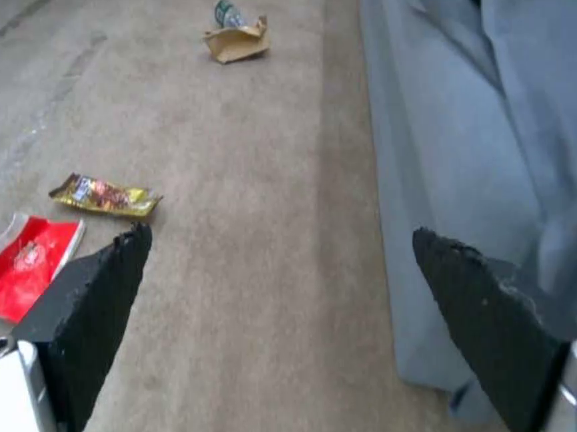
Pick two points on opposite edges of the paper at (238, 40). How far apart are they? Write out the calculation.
True size ≈ 15.9 cm
Endpoints: (210, 49), (267, 33)
Size in pixels = sqrt((267 - 210)^2 + (49 - 33)^2) = 59 px
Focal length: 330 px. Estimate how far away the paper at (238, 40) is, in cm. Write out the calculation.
Distance = focal length * true size / size in pixels = 330 * 15.9 / 59 = 88.9 cm
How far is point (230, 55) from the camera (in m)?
0.886
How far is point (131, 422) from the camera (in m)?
0.397
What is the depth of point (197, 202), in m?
0.601
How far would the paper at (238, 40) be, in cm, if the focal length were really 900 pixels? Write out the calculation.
Distance = focal length * true size / size in pixels = 900 * 15.9 / 59 = 242.5 cm
